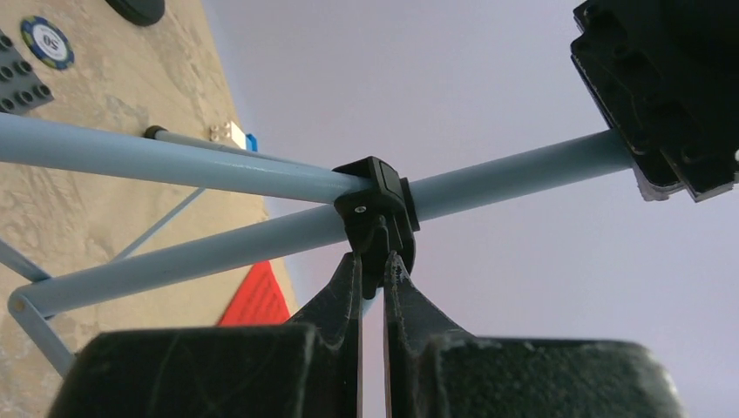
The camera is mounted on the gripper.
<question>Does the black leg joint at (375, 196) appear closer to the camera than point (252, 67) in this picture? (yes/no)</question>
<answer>yes</answer>
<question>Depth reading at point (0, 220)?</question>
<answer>23.2 cm</answer>
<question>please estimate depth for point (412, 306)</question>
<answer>8.8 cm</answer>
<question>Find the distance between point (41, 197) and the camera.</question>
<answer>26.1 cm</answer>
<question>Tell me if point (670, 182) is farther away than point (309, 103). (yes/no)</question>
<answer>no</answer>
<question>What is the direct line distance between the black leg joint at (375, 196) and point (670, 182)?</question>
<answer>9.5 cm</answer>
